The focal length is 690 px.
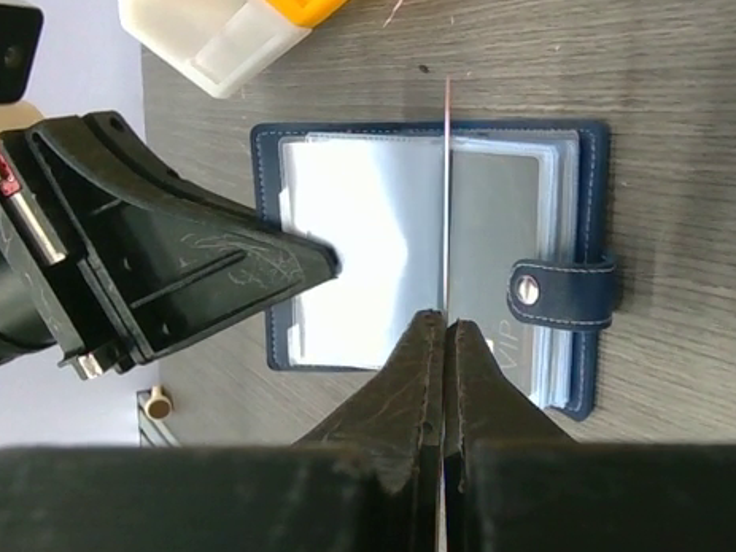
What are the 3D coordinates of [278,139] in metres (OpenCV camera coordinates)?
(-0.033, -0.053, 0.269)

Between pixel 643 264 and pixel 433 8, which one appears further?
pixel 433 8

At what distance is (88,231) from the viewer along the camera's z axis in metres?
0.270

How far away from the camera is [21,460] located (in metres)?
0.037

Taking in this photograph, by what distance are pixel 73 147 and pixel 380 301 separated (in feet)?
0.420

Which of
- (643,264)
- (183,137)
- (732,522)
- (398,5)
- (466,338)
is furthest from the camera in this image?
(183,137)

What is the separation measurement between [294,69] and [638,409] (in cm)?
27.6

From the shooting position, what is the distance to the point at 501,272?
0.801 ft

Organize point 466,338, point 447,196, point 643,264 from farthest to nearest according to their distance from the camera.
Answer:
point 447,196, point 643,264, point 466,338

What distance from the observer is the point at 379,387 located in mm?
102

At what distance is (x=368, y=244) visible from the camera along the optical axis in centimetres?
27.2

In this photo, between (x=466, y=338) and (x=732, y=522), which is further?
(x=466, y=338)

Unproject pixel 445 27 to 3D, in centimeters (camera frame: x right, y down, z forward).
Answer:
(3.3, -10.3, 28.0)

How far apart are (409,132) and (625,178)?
8.5cm

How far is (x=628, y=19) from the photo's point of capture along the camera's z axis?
0.667 ft

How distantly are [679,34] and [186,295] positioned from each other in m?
0.205

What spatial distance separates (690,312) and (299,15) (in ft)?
0.702

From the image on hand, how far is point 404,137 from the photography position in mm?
257

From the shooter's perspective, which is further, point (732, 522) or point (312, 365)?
point (312, 365)

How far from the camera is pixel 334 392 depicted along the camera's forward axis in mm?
408

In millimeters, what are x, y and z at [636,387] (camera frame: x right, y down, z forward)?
(89, 37, 219)

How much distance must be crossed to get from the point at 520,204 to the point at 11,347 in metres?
0.215

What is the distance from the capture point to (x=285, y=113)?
16.41 inches
